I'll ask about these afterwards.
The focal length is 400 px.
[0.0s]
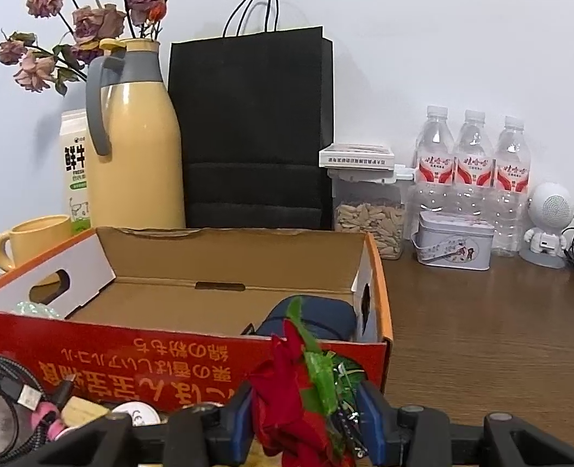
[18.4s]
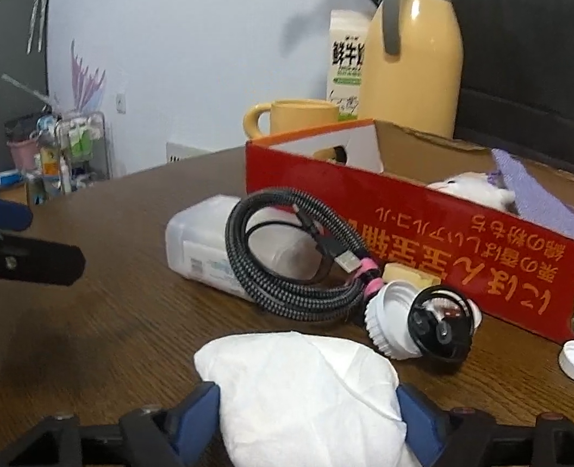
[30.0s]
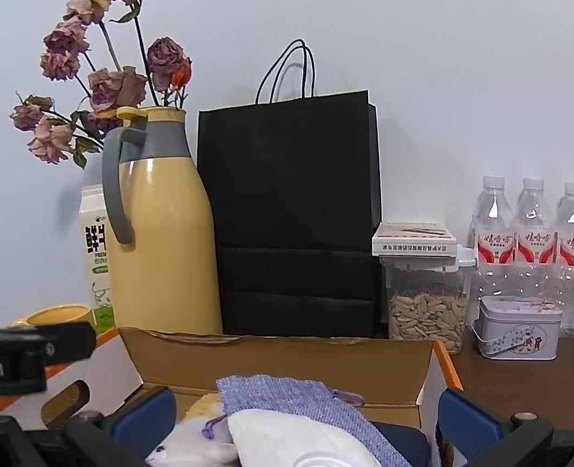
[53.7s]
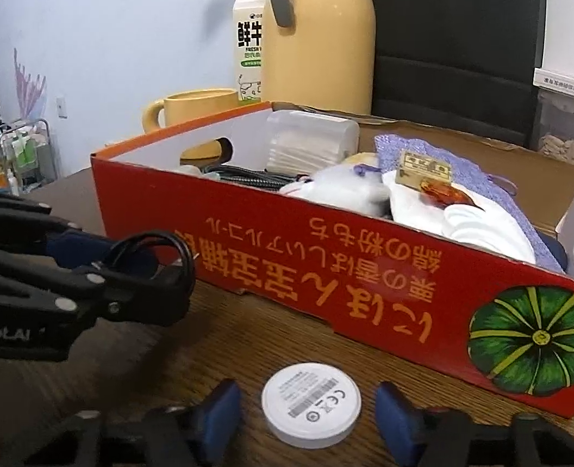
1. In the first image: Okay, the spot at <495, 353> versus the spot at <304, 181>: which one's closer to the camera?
spot at <495, 353>
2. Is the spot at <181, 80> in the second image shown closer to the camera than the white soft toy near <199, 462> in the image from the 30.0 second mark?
no
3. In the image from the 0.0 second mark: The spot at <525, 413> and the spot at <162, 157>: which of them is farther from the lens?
spot at <162, 157>
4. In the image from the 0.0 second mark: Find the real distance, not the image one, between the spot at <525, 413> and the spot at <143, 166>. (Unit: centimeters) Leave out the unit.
49
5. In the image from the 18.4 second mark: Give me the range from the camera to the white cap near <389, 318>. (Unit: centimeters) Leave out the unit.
19
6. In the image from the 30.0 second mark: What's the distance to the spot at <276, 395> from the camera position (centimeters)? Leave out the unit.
25
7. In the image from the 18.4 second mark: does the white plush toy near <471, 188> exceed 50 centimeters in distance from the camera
no
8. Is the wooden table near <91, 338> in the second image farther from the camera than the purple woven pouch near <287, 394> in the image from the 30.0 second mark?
no
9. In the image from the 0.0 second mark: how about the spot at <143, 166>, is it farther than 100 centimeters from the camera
no
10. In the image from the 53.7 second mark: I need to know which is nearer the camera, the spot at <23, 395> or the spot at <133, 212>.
spot at <23, 395>
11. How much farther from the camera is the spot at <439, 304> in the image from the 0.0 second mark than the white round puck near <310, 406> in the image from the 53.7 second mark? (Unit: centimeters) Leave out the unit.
26
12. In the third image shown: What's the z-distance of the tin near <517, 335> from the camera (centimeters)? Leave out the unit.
42
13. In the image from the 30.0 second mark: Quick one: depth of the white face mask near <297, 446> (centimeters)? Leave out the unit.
20
